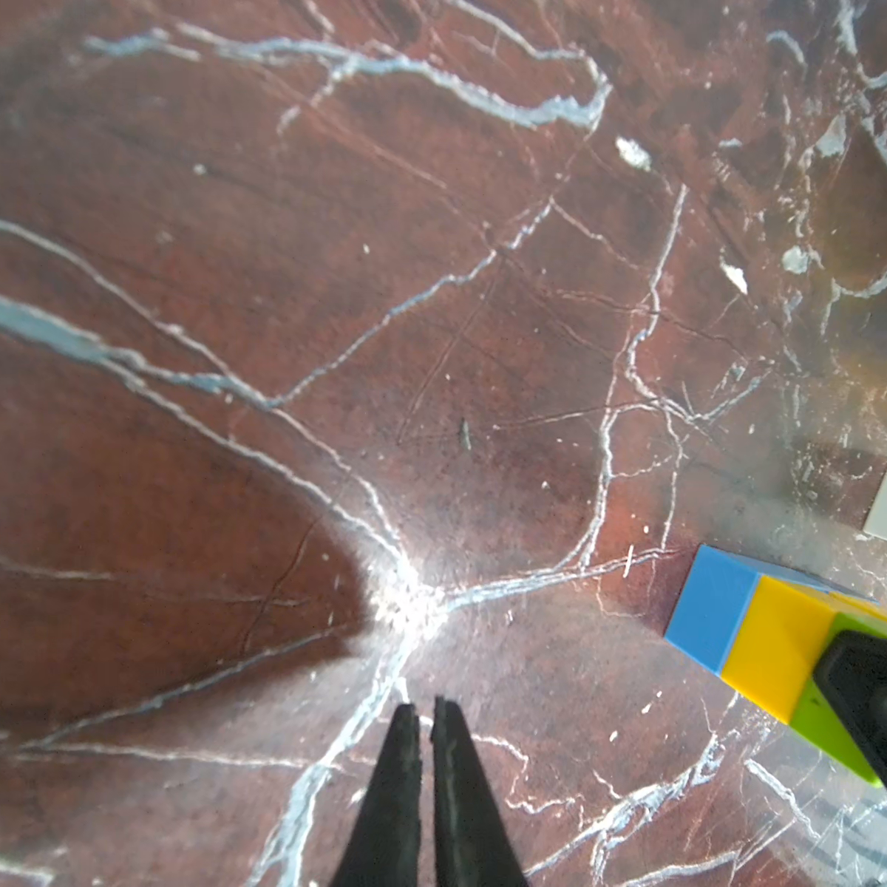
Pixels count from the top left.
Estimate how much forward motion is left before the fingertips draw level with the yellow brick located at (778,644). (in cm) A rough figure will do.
roughly 4 centimeters
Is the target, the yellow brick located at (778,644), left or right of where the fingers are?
right
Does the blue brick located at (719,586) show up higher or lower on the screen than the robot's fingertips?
higher
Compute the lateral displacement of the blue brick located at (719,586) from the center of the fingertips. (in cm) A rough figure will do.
right 9 centimeters
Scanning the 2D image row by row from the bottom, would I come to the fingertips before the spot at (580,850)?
no
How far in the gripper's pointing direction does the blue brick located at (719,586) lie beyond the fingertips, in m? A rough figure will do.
roughly 0.06 meters
